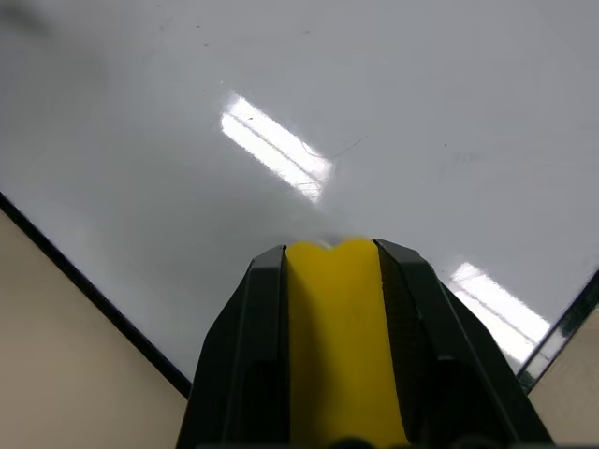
**Question:** Depth to the eraser located at (341, 327), please. Use inches. Round it. Reply in plain English.
**Answer:** The depth of the eraser located at (341, 327) is 3 inches.

**Question:** Tell me the distance from the viewpoint to point (418, 290). Use inches. Round it. Reply in plain English.
**Answer:** The range from the camera to point (418, 290) is 3 inches.

**Question:** Which is closer: point (353, 277), point (293, 128)? Reply in plain English.
**Answer:** Between point (353, 277) and point (293, 128), the one that comes first in depth is point (353, 277).

